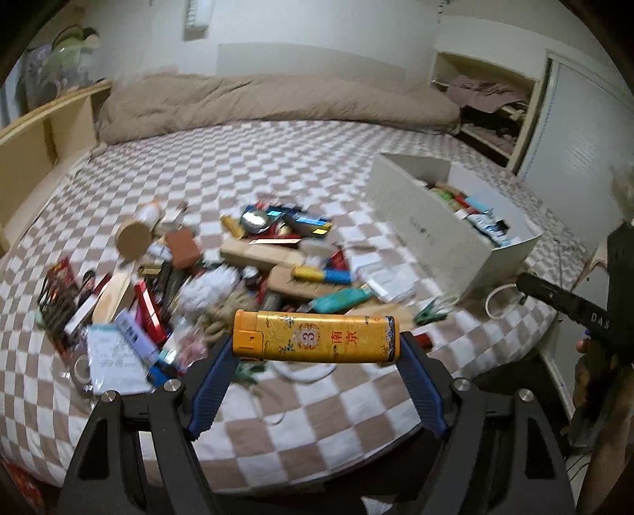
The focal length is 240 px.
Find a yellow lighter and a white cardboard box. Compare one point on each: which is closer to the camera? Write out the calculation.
Yellow lighter: at (262, 335), depth ~ 10.1 cm
White cardboard box: at (461, 258), depth ~ 30.3 cm
Depths: 10.1 < 30.3
Closer to the camera: yellow lighter
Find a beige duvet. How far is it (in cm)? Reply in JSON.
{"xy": [163, 102], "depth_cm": 67.6}
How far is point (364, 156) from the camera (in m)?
0.709
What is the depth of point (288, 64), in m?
0.944
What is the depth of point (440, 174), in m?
0.534
